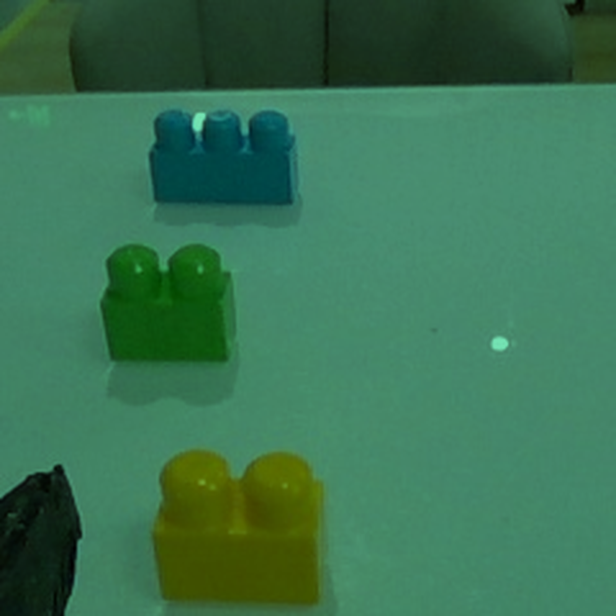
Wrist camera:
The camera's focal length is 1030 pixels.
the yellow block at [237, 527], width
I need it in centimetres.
6.4 centimeters

